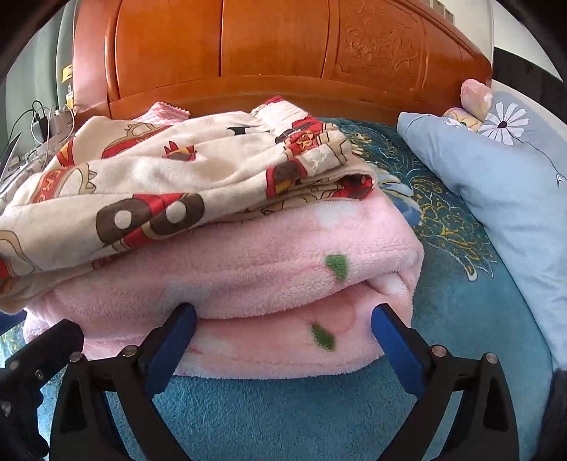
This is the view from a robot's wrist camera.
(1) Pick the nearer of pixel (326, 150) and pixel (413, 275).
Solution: Pixel (326, 150)
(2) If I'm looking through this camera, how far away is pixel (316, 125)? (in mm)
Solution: About 111mm
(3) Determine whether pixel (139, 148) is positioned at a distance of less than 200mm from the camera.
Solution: Yep
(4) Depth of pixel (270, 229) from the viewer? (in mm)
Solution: About 99mm
